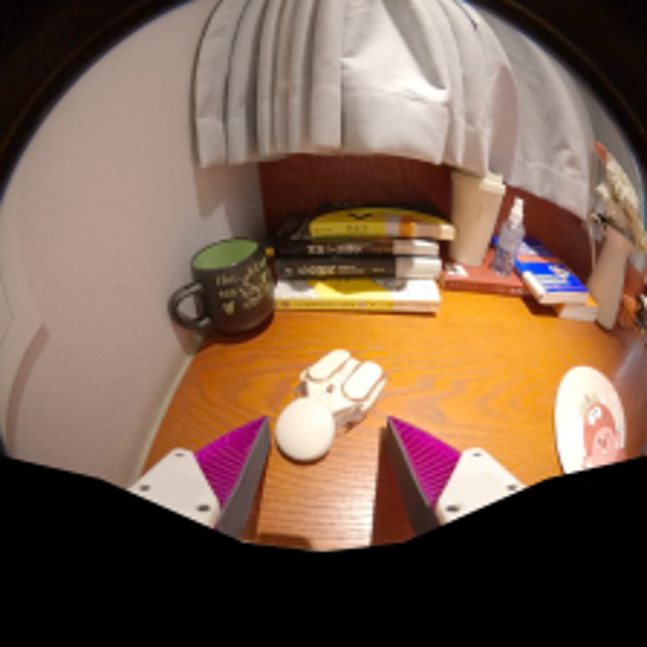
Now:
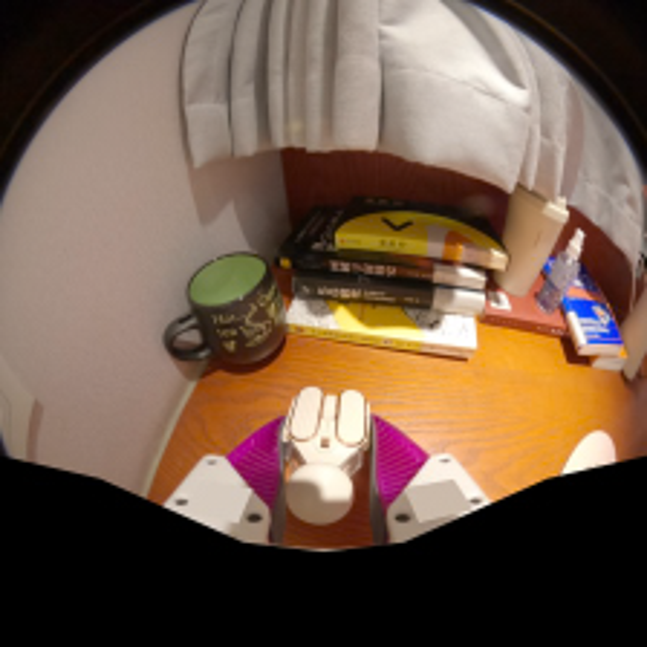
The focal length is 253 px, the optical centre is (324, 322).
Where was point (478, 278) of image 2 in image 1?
[431, 247]
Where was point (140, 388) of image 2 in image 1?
[144, 348]
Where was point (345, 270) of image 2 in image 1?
[320, 251]
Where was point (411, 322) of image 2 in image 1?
[380, 287]
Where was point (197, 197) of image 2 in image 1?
[199, 195]
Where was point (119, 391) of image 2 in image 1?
[126, 345]
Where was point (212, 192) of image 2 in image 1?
[209, 193]
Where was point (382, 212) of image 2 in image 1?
[347, 209]
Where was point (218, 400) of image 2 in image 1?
[215, 367]
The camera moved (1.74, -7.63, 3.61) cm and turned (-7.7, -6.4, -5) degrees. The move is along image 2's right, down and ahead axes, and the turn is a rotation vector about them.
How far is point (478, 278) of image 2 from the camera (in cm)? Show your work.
Match in image 1: (431, 247)
Lens distortion: too large to triangulate
Depth: about 23.1 cm
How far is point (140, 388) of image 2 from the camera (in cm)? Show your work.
Match in image 1: (144, 348)
Lens distortion: too large to triangulate
Depth: about 17.6 cm
